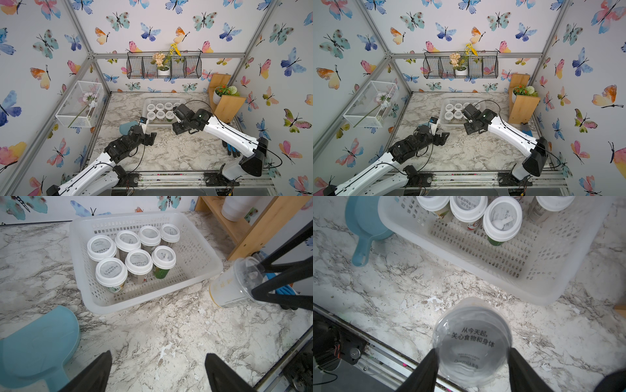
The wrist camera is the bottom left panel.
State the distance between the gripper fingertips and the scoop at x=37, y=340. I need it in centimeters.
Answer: About 30.6 cm.
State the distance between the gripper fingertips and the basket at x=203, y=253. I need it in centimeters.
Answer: About 31.2 cm.
